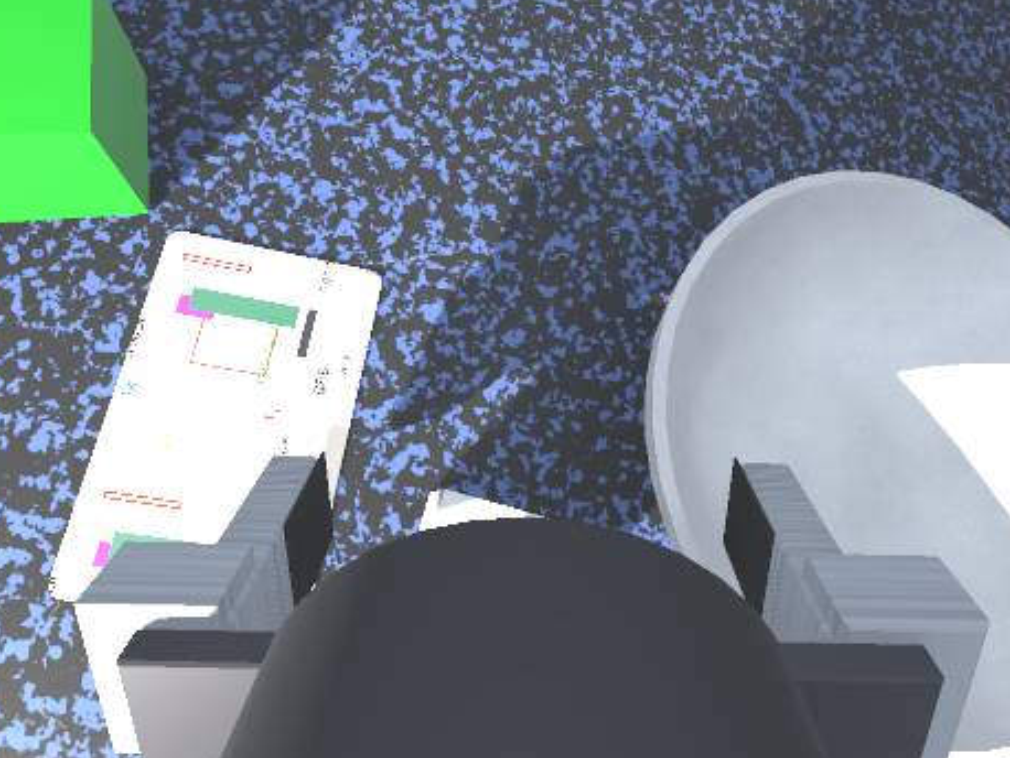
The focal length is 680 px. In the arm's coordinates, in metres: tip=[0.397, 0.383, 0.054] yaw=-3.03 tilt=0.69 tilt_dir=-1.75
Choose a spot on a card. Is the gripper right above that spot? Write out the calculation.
Card: pixel (219, 395)
Where the gripper would land, going straight down: (498, 499)
Offset right in the image: about -0.069 m
Offset up in the image: about 0.022 m
Image right, in the arm's axes = (cos(yaw), sin(yaw)) = (cos(-3.03), sin(-3.03)) = (-0.994, -0.111)
Image up, in the arm's axes = (-sin(yaw), cos(yaw)) = (0.111, -0.994)
Move = offset right * image right + offset up * image up = -0.069 * (-0.994, -0.111) + 0.022 * (0.111, -0.994) = (0.071, -0.014) m
New position = tip + move = (0.397, 0.383) + (0.071, -0.014) = (0.468, 0.369) m
Distance to move = sqrt(0.071^2 + (-0.014)^2) = 0.072 m
Lined up (within 0.02 m)? 0.072 >= 0.02, so no
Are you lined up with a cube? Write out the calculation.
Cube: pixel (18, 93)
Where the gripper would land, going straight down: (498, 499)
Offset right in the image: about -0.105 m
Offset up in the image: about 0.074 m
Image right, in the arm's axes = (cos(yaw), sin(yaw)) = (cos(-3.03), sin(-3.03)) = (-0.994, -0.111)
Image up, in the arm's axes = (-sin(yaw), cos(yaw)) = (0.111, -0.994)
Move = offset right * image right + offset up * image up = -0.105 * (-0.994, -0.111) + 0.074 * (0.111, -0.994) = (0.113, -0.062) m
New position = tip + move = (0.397, 0.383) + (0.113, -0.062) = (0.510, 0.321) m
Distance to move = sqrt(0.113^2 + (-0.062)^2) = 0.129 m
Lined up (within 0.02 m)? 0.129 >= 0.02, so no
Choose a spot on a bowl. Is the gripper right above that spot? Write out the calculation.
Bowl: pixel (916, 426)
Where the gripper would land, going straight down: (498, 499)
Offset right in the image: about 0.122 m
Offset up in the image: about 0.022 m
Image right, in the arm's axes = (cos(yaw), sin(yaw)) = (cos(-3.03), sin(-3.03)) = (-0.994, -0.111)
Image up, in the arm's axes = (-sin(yaw), cos(yaw)) = (0.111, -0.994)
Move = offset right * image right + offset up * image up = 0.122 * (-0.994, -0.111) + 0.022 * (0.111, -0.994) = (-0.119, -0.035) m
New position = tip + move = (0.397, 0.383) + (-0.119, -0.035) = (0.278, 0.348) m
Distance to move = sqrt((-0.119)^2 + (-0.035)^2) = 0.124 m
Lined up (within 0.02 m)? 0.124 >= 0.02, so no
